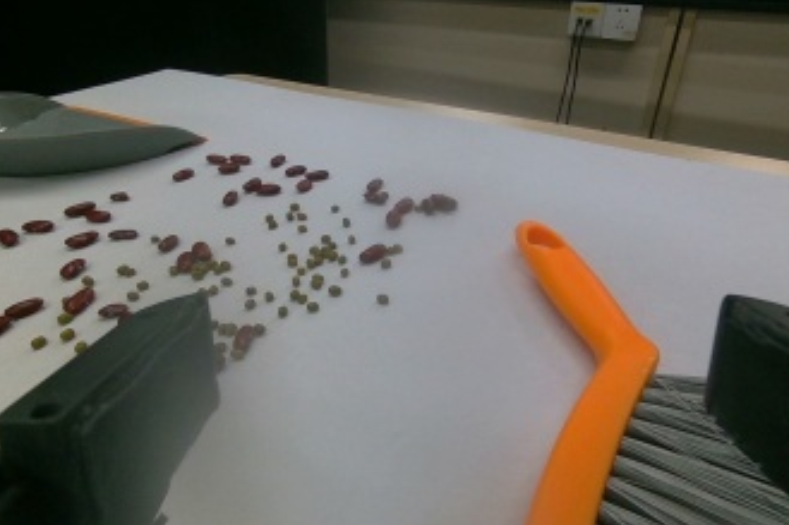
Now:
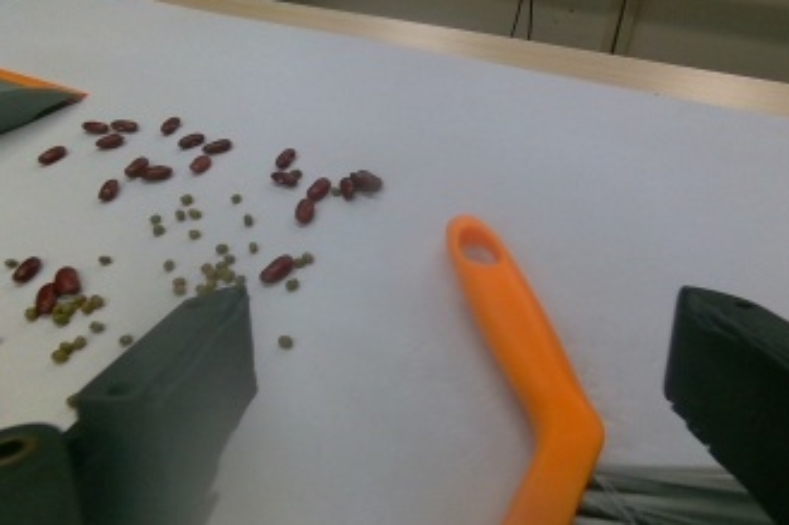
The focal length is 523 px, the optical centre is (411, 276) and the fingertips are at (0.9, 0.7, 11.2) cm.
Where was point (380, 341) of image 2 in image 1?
[461, 303]
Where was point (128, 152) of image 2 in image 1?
[244, 175]
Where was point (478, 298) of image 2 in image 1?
[545, 271]
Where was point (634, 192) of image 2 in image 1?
[676, 221]
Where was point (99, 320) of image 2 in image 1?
[228, 277]
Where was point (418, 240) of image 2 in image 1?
[490, 242]
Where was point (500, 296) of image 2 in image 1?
[565, 270]
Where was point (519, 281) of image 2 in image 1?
[580, 262]
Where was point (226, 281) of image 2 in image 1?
[330, 260]
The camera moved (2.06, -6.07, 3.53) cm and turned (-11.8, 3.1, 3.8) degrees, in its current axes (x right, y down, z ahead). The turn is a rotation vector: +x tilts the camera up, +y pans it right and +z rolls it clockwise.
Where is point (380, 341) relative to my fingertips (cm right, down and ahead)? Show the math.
Match in image 1: (461, 303)
Lens distortion: small
Without the rotation = (461, 303) rotated by (11.8, -3.1, -3.8) degrees = (431, 192)
Parallax in y = 192 - 341 = -149 px
Pixels from centre = 192 - 276 = -84 px
Depth = (focal length * move down - pixels from centre * move ahead) / parallax = (523 * (-6.07) - (-84) * 3.53) / (-149) = (-3174.61 - (-296.52)) / (-149) = -2878.09 / (-149) = 19.3 cm
Right of the camera = (x - centre x) * depth / focal length = (380 - 411) * 19.3 / 523 = -1.1 cm
Down from the camera = (y - centre y) * depth / focal length = (341 - 276) * 19.3 / 523 = 2.4 cm
From the fingertips = (right, down, depth) - fingertips = (-1.1, 2.4, 19.3) - (0.9, 0.7, 11.2) = (-2.0, 1.7, 8.1) cm
Between the fingers? no
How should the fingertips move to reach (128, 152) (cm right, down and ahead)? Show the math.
Match in image 1: (244, 175)
Lens distortion: small
Without the rotation = (244, 175) rotated by (11.8, -3.1, -3.8) degrees = (190, 67)
Parallax in y = 67 - 152 = -85 px
Pixels from centre = 67 - 276 = -209 px
Depth = (focal length * move down - pixels from centre * move ahead) / parallax = (523 * (-6.07) - (-209) * 3.53) / (-85) = (-3174.61 - (-737.77)) / (-85) = -2436.84 / (-85) = 28.7 cm
Right of the camera: about -15.7 cm
Down from the camera: about -6.9 cm
From the fingertips = (right, down, depth) - fingertips = (-15.7, -6.9, 28.7) - (0.9, 0.7, 11.2) = (-16.6, -7.6, 17.5) cm
Between the fingers? no
